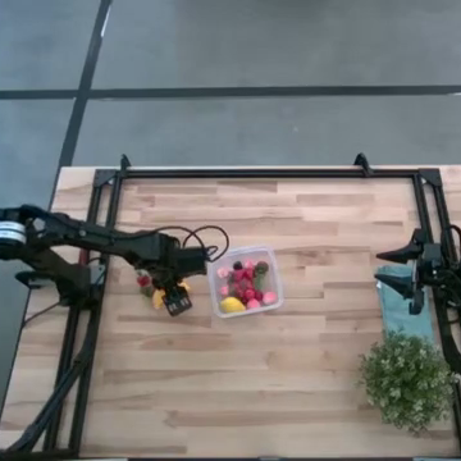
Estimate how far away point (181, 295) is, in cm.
95.3
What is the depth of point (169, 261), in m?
0.850
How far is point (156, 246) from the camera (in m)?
0.814
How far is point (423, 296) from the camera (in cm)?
79.7
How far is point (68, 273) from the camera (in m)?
0.876
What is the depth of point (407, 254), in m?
0.873
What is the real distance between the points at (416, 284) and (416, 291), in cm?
3.9
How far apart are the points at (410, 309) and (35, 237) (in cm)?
73.1
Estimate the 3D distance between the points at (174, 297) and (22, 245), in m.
0.355
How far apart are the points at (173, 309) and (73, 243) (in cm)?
29.9
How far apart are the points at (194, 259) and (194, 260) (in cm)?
0.3
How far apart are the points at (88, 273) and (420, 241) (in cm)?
74.5
